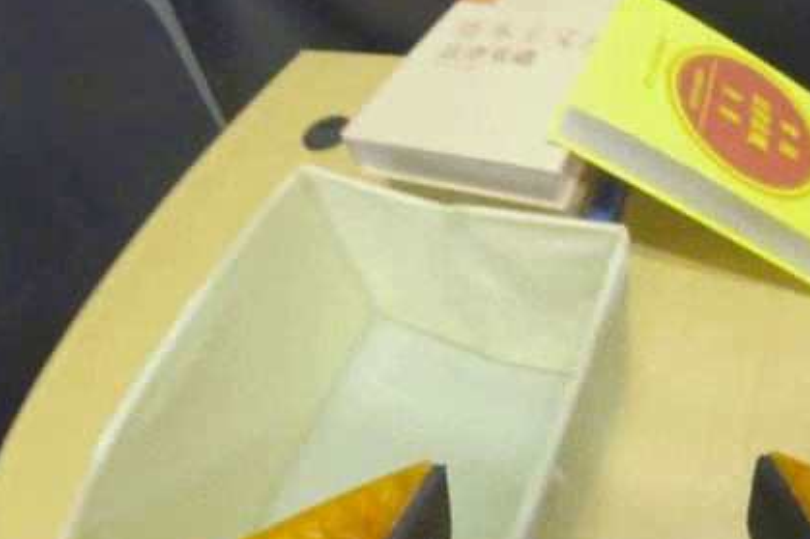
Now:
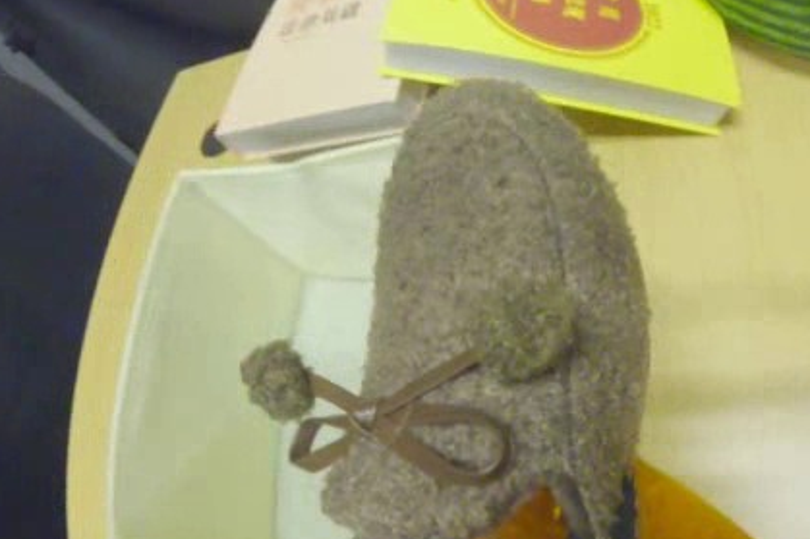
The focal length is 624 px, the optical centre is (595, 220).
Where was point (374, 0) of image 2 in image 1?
[552, 56]
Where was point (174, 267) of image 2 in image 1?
[247, 272]
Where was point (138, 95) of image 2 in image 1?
[250, 57]
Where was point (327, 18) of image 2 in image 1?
[497, 56]
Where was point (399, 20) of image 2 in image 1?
[588, 89]
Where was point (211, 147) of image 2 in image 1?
[317, 141]
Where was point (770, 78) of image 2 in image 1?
out of view
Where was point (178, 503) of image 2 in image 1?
[149, 514]
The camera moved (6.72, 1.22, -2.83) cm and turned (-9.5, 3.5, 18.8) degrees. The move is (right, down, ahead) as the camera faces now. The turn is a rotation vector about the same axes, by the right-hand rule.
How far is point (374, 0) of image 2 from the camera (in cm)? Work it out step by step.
Same point in image 1: (552, 56)
Lens distortion: too large to triangulate
Depth: about 46.2 cm
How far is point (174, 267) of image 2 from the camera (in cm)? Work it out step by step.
Same point in image 1: (247, 272)
Lens distortion: too large to triangulate
Depth: about 31.6 cm
